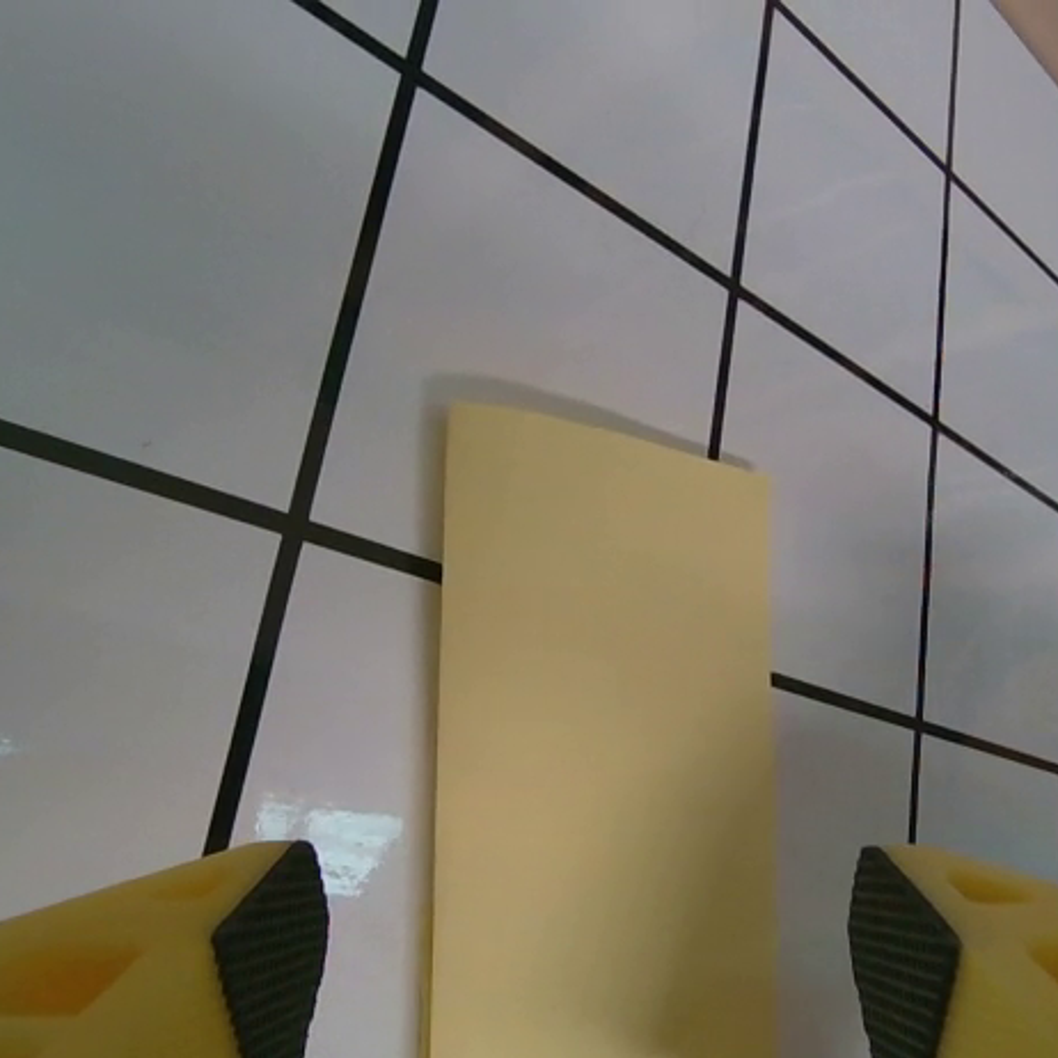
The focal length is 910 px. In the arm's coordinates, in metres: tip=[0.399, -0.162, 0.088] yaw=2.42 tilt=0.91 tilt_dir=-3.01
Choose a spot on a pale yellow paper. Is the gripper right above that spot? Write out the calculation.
Pale yellow paper: pixel (603, 891)
Spot straight below the gripper: (287, 820)
Offset right in the picture ≈ 0.069 m
Offset up in the picture ≈ -0.019 m
Picture right, in the arm's axes = (cos(yaw), sin(yaw)) = (cos(2.42), sin(2.42)) = (-0.751, 0.661)
Picture up, in the arm's axes = (-sin(yaw), cos(yaw)) = (-0.661, -0.751)
Move = offset right × picture right + offset up × picture up = 0.069 × (-0.751, 0.661) + (-0.019) × (-0.661, -0.751) = (-0.039, 0.060) m
Goal = tip + move = (0.399, -0.162) + (-0.039, 0.060) = (0.360, -0.102) m
Distance to move = √((-0.039)² + 0.060²) = 0.072 m
Lined up (within 0.02 m)? 0.072 ≥ 0.02, so no
